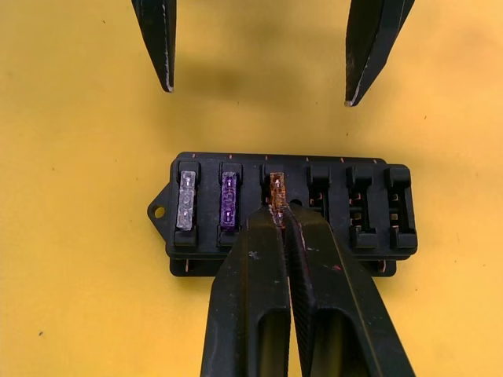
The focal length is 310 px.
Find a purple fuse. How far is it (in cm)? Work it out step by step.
Position in the image: (229, 178)
Edge pixels: (227, 229), (229, 172)
Apparent span = sqrt((229 - 227)^2 + (229 - 172)^2) = 57 px
True span: about 2.0 cm
Distance from the camera = focal length * true span / apparent span = 310 * 2.0 / 57 = 10.9 cm
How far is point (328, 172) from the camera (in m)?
0.112
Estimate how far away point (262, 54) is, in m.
0.151
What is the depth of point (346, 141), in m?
0.144
